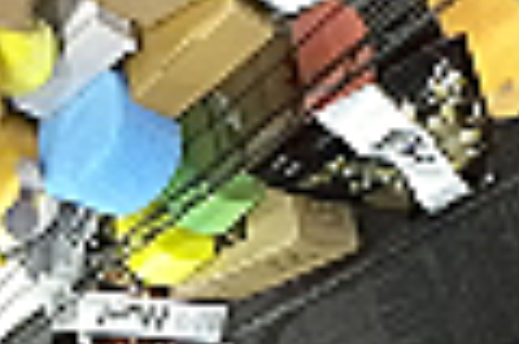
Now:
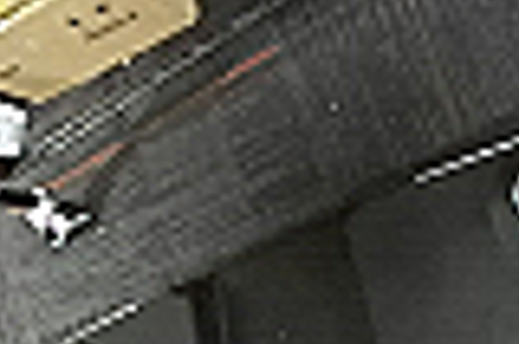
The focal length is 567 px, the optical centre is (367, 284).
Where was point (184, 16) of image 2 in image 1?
[347, 245]
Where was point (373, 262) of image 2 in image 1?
out of view
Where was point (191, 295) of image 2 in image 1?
out of view
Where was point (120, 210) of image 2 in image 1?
out of view
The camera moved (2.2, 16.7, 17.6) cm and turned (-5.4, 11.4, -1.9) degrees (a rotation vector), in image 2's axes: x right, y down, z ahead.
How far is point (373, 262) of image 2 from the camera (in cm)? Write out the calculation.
Match in image 1: out of view, so can't triangulate
Depth by eye ~ 49.9 cm
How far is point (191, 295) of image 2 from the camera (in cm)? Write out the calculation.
Match in image 1: out of view, so can't triangulate
Depth by eye ~ 60.0 cm
